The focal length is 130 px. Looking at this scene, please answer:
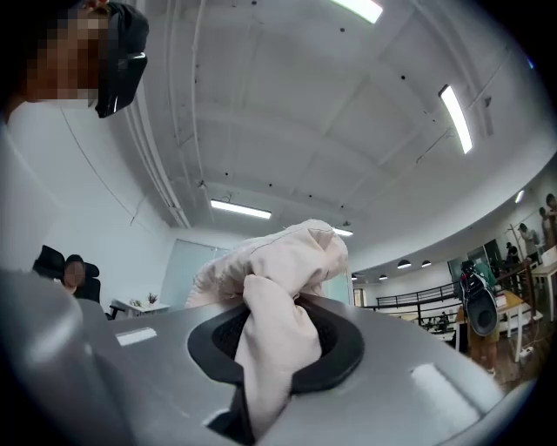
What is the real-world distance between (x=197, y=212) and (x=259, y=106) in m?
2.983

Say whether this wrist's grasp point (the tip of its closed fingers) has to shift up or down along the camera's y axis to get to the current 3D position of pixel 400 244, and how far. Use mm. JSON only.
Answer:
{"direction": "down", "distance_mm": 422}

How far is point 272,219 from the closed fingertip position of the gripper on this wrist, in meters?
3.852

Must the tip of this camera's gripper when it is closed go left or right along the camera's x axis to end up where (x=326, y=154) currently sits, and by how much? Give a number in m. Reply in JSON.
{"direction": "right", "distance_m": 0.928}

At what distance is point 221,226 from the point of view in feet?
11.112

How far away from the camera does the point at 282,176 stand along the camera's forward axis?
2809 mm

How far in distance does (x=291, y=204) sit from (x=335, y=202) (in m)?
1.251

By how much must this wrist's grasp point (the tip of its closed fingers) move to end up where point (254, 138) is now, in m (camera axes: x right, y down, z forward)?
(-0.426, -1.614, 1.980)

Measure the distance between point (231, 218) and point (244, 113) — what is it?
2584mm

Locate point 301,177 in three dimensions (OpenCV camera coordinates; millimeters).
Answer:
(505, -1061, 2792)

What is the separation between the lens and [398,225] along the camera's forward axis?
2.698 m

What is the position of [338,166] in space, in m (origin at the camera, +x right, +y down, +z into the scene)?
(1.251, -1.213, 2.464)

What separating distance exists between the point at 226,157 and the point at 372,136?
9.254ft

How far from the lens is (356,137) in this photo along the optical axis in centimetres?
186.6

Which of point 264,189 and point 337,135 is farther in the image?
point 264,189

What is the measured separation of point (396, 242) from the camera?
2.676 m

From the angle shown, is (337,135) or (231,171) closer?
(337,135)

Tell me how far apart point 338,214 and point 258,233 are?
227.9 centimetres

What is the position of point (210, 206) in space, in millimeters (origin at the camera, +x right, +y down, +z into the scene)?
(-1516, -423, 2700)

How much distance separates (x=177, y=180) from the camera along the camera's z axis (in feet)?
8.349

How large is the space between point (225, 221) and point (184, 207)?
1273 mm

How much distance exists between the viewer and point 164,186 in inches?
70.38

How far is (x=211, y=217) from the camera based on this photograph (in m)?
3.392

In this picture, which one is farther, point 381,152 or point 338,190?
point 338,190

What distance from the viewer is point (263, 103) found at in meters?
1.568
